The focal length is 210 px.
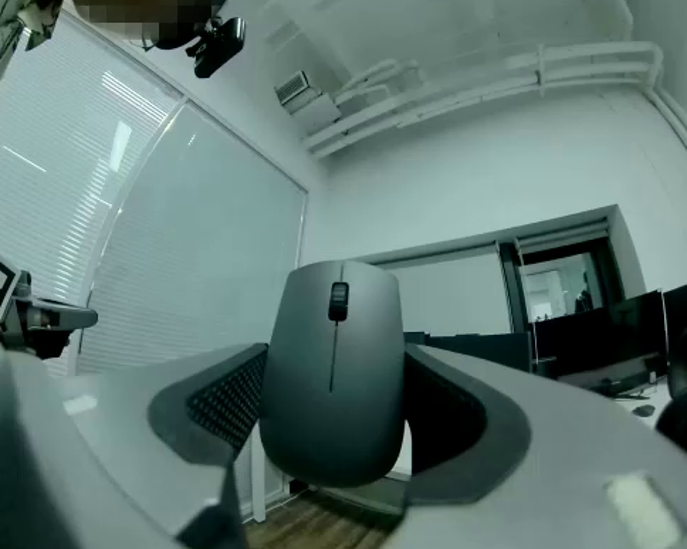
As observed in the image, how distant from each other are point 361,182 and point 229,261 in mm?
1290

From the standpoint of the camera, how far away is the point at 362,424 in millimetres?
71

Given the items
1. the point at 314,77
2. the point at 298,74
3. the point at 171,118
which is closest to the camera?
the point at 171,118

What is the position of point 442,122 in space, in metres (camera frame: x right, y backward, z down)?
(0.864, -1.479, -1.276)

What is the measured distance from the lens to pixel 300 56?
1.378 metres

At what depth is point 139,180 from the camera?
683 mm

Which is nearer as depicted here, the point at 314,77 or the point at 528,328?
the point at 528,328

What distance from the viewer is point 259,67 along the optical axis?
1242mm

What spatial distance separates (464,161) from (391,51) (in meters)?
1.229

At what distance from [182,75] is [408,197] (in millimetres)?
1722

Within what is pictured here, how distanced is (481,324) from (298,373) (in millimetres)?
1432

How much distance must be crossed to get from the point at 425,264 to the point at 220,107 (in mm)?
1745

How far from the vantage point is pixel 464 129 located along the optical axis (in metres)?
1.353

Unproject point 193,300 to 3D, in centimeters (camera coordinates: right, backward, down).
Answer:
(-72.5, -92.2, 14.1)

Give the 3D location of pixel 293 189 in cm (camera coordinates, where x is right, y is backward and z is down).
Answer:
(-40.2, -159.2, -67.4)

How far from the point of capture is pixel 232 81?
1048 millimetres

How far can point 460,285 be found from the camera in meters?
1.311

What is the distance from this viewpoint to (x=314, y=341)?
82 millimetres

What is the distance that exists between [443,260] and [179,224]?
1.586 metres

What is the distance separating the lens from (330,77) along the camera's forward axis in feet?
5.180

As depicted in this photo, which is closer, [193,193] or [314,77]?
[193,193]

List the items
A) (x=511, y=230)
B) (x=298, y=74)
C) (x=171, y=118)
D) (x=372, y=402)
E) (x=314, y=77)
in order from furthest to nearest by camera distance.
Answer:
(x=314, y=77), (x=298, y=74), (x=511, y=230), (x=171, y=118), (x=372, y=402)

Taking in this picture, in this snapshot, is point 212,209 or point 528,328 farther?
point 528,328
